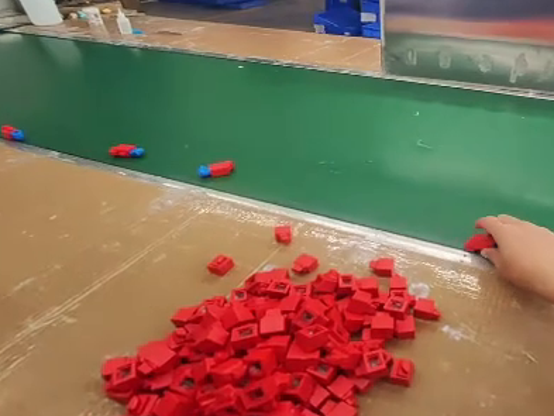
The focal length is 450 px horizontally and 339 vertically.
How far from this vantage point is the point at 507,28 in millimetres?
780

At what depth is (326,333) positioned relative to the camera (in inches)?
16.50

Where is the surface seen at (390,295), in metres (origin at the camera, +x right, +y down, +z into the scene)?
(0.113, 0.114, 0.463)

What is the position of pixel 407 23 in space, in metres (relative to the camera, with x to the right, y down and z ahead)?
(0.272, -0.535, 0.890)

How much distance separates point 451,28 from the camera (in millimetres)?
852

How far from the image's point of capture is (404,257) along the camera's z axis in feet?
1.690

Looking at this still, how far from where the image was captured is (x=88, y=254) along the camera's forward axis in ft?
2.105

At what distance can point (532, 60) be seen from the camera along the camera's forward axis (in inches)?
31.70

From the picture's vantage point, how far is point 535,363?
1.279 ft

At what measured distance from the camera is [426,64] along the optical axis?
3.102 feet

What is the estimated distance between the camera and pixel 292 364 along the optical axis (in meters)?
0.410
